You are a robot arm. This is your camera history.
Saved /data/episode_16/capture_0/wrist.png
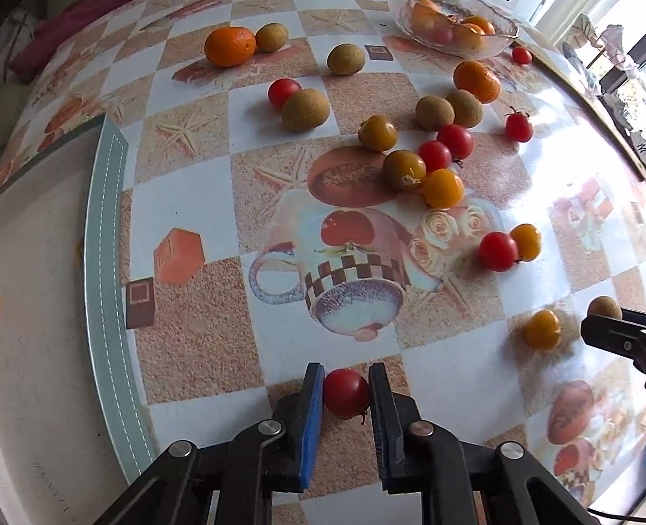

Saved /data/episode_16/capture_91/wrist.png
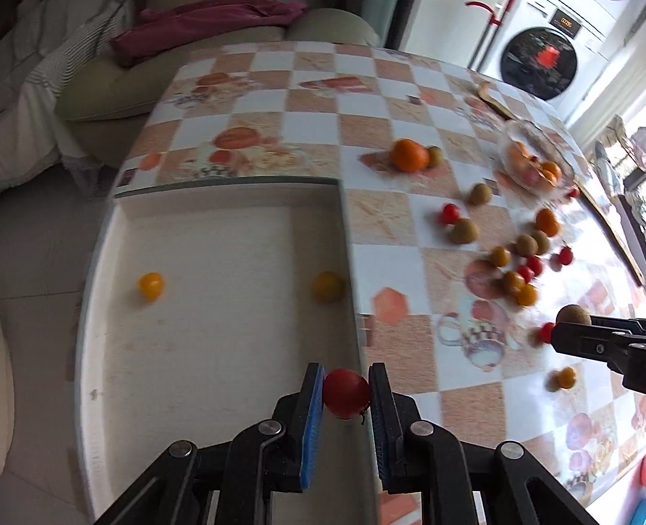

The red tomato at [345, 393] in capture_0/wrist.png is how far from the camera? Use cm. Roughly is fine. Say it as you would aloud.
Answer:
ten centimetres
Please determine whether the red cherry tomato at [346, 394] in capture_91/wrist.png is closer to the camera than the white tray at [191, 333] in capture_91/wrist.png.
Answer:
yes
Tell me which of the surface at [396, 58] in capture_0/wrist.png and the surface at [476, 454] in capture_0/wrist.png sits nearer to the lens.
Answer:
the surface at [476, 454] in capture_0/wrist.png
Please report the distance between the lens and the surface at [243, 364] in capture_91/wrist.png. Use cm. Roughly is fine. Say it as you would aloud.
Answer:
nineteen centimetres
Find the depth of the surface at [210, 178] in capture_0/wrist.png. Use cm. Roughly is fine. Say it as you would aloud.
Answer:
fifteen centimetres
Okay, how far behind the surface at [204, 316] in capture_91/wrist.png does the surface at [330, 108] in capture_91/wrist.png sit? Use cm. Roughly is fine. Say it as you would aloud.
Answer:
thirteen centimetres
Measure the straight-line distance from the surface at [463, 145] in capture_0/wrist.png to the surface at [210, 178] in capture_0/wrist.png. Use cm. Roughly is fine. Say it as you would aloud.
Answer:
fifteen centimetres
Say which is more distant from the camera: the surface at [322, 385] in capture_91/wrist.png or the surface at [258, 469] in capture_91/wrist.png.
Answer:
the surface at [322, 385] in capture_91/wrist.png
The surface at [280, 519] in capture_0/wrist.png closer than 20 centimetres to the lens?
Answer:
yes
